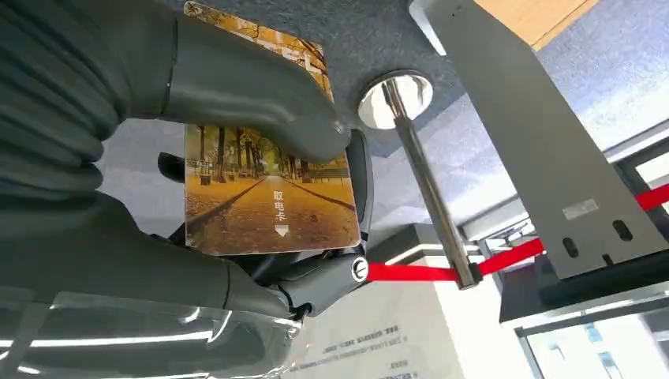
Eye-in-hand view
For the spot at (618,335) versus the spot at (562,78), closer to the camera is the spot at (562,78).
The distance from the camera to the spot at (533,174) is 828 millimetres.
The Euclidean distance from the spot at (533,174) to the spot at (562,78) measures 1129 millimetres.
